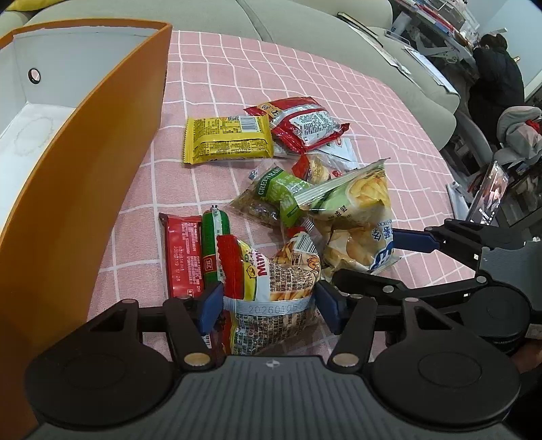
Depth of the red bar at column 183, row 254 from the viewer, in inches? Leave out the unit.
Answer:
6.7
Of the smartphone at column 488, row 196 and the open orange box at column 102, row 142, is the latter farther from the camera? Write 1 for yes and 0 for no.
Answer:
0
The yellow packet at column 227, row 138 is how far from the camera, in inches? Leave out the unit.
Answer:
8.9
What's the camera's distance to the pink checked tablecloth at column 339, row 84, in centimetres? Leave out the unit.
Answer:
42.6
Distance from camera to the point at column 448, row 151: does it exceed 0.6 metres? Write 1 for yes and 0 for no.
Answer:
1
